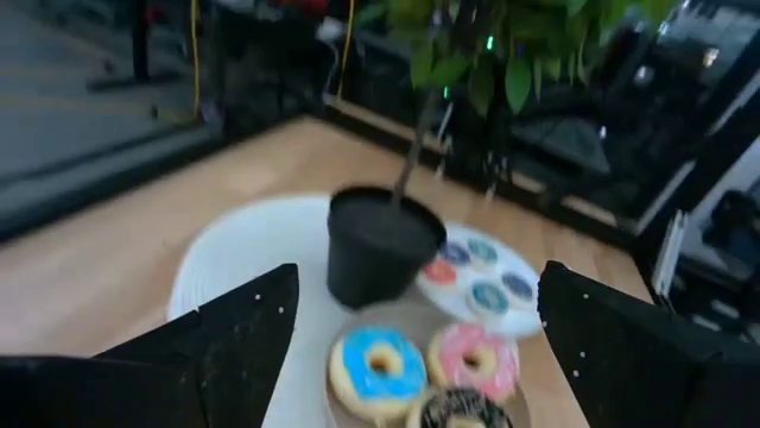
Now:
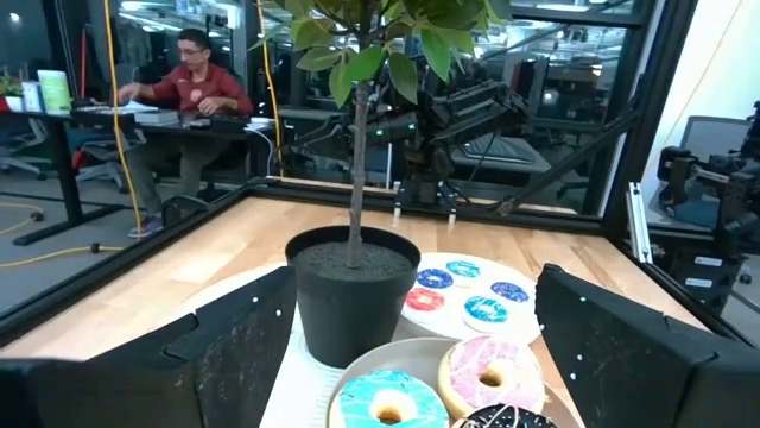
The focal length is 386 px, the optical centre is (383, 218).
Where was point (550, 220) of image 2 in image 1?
[585, 222]
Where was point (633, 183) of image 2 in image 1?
[681, 212]
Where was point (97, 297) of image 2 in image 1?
[162, 186]
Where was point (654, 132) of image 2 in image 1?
[727, 170]
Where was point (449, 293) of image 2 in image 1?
[462, 271]
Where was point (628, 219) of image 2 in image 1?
[661, 247]
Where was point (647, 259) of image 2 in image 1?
[663, 291]
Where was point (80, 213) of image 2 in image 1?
[146, 72]
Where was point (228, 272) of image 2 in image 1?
[274, 192]
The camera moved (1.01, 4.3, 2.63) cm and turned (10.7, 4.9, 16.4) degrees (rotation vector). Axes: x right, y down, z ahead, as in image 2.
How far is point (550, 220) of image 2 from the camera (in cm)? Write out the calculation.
Same point in image 1: (585, 222)
Lens distortion: small
Without the rotation = (585, 222) rotated by (-10.7, -4.9, -16.4) degrees = (549, 241)
Disparity in y = 241 - 220 = 21 px
Pixels from centre = 241 - 218 = 23 px
Depth = (focal length * move down - pixels from centre * move ahead) / disparity = (386 * 4.3 - 23 * 2.63) / 21 = (1659.8 - 60.49) / 21 = 1599.31 / 21 = 76.2 cm
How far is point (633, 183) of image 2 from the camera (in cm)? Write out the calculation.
Same point in image 1: (681, 212)
Lens distortion: small
Without the rotation = (681, 212) rotated by (-10.7, -4.9, -16.4) degrees = (628, 207)
Disparity in y = 207 - 183 = 24 px
Pixels from centre = 207 - 218 = -11 px
Depth = (focal length * move down - pixels from centre * move ahead) / disparity = (386 * 4.3 - (-11) * 2.63) / 24 = (1659.8 - (-28.93)) / 24 = 1688.73 / 24 = 70.4 cm
